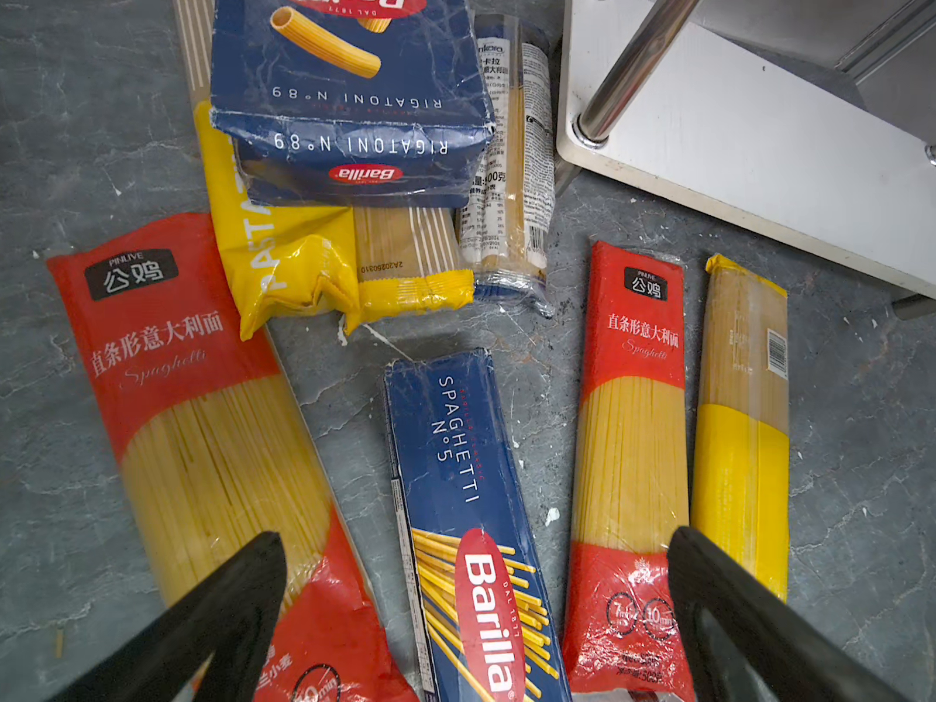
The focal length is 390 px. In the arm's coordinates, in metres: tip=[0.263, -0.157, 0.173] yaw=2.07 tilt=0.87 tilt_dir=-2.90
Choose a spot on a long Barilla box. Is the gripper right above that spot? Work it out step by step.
Long Barilla box: at (488, 649)
Where the gripper would land: (404, 525)
Gap right in the image ≈ 0.045 m
Gap up in the image ≈ -0.055 m
Image right, in the arm's axes = (cos(yaw), sin(yaw)) = (cos(2.07), sin(2.07)) = (-0.479, 0.878)
Image up, in the arm's axes = (-sin(yaw), cos(yaw)) = (-0.878, -0.479)
Move = gap right · image right + gap up · image up = 0.045 · (-0.479, 0.878) + (-0.055) · (-0.878, -0.479) = (0.027, 0.066) m
New position = tip + move = (0.263, -0.157) + (0.027, 0.066) = (0.290, -0.091) m
Length of the move = √(0.027² + 0.066²) = 0.071 m
Lined up (within 0.02 m)? 0.071 ≥ 0.02, so no
